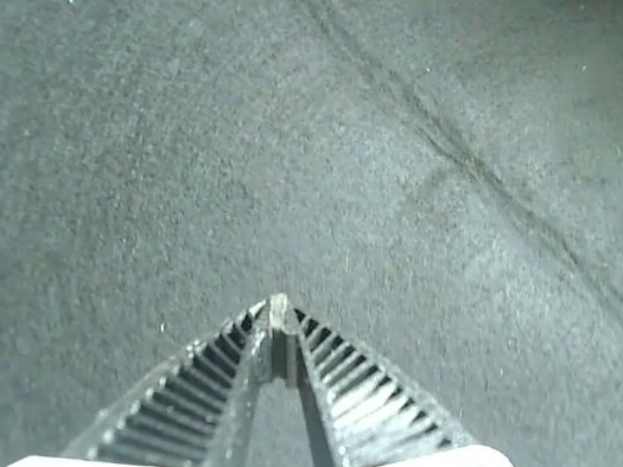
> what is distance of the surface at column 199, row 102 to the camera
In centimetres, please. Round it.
19cm
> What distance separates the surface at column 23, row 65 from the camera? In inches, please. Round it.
7in
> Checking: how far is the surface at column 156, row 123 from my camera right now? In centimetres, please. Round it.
18cm
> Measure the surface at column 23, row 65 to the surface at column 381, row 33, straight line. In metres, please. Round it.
0.13m
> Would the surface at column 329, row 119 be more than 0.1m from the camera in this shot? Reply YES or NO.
YES
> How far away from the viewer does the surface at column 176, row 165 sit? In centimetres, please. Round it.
18cm
